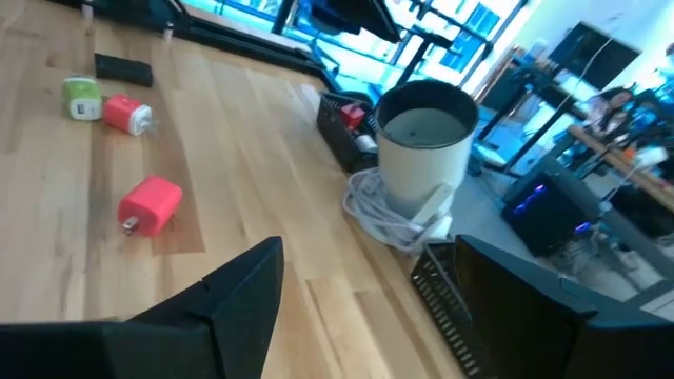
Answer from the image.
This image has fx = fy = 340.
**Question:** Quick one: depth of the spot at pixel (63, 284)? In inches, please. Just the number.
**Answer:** 9.2

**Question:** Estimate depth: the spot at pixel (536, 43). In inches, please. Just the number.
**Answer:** 116.0

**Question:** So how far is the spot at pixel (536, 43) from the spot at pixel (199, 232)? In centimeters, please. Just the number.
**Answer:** 345.3

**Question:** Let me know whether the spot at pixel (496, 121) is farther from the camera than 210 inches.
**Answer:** no

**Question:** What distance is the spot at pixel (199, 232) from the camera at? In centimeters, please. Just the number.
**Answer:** 31.7

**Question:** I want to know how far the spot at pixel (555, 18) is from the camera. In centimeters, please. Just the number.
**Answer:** 391.2

